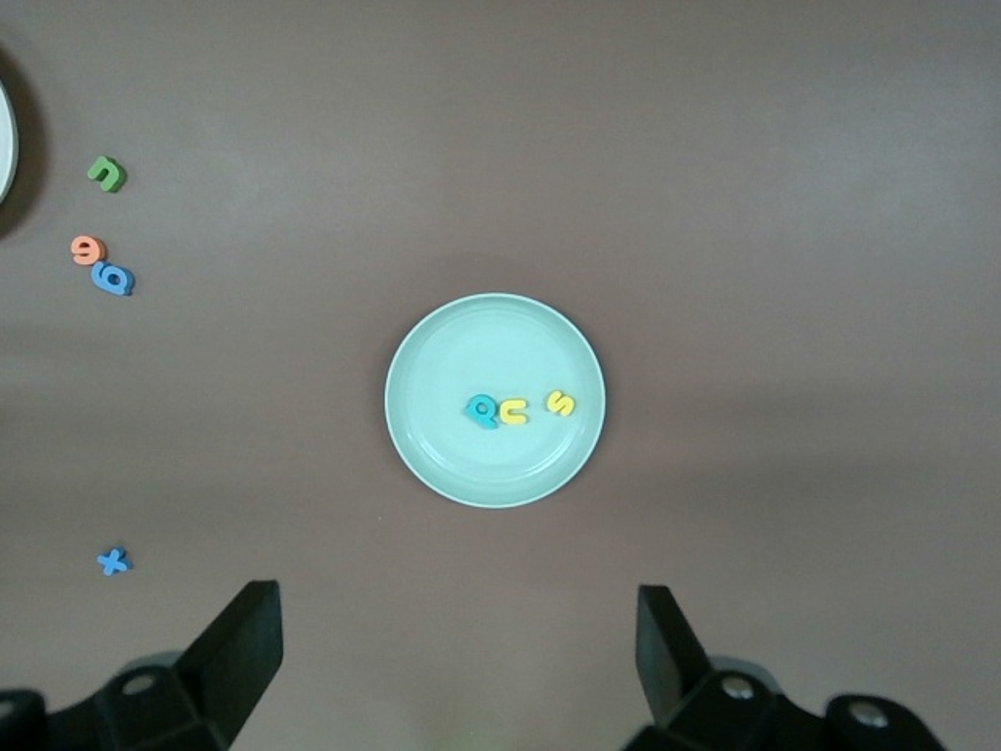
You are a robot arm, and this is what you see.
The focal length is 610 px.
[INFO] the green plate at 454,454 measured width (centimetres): 20
